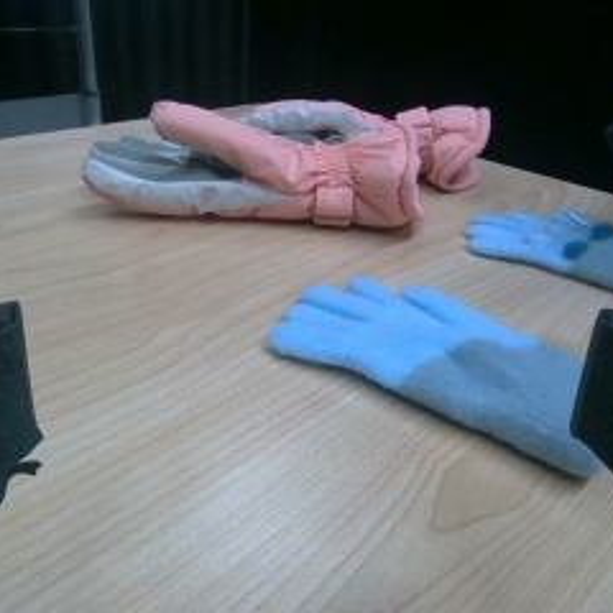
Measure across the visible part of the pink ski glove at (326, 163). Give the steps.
Real span ≈ 27.1 cm
Edge pixels: (94, 148), (474, 173)
Span in the image = sqrt((474 - 94)^2 + (173 - 148)^2) = 381 px
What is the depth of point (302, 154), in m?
0.32
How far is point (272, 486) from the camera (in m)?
0.17
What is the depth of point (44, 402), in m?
0.19
